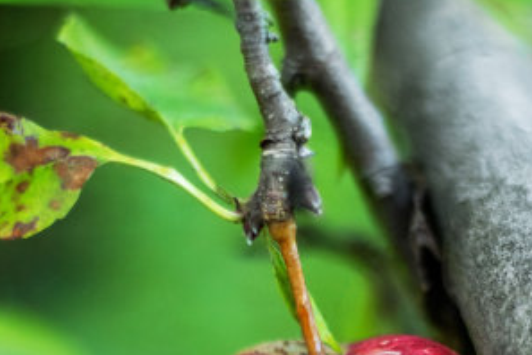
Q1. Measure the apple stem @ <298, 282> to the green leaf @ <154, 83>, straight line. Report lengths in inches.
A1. 3.3

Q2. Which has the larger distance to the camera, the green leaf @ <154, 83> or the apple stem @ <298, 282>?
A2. green leaf

